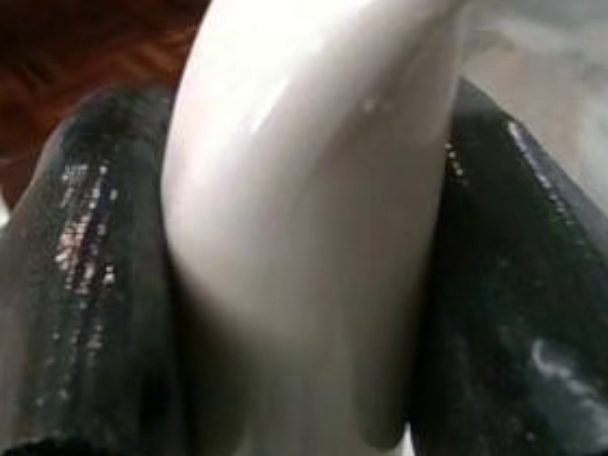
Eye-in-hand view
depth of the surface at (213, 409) 0.071 metres.
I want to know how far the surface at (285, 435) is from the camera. 0.073 metres.
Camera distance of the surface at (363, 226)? 0.061 metres.
